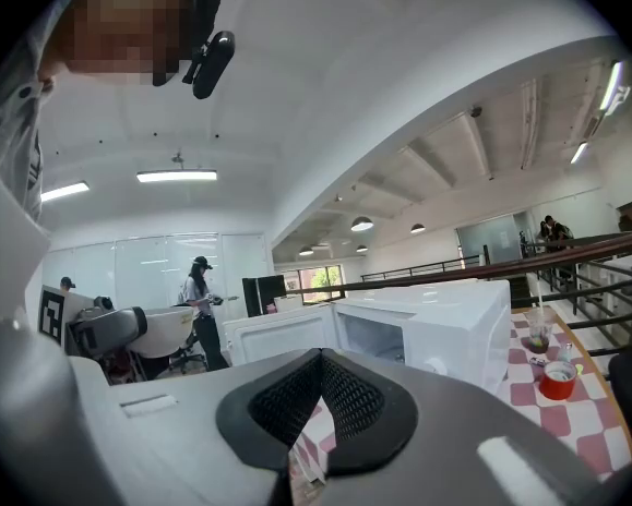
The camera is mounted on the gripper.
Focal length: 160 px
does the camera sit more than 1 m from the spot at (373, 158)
Yep.
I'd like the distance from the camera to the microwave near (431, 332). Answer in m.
Approximately 0.2 m.
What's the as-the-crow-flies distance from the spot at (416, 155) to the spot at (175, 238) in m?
Approximately 5.7 m.
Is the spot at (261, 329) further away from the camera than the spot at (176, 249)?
Nope.
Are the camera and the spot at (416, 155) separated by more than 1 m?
Yep.
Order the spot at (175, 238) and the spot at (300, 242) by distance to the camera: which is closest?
The spot at (175, 238).
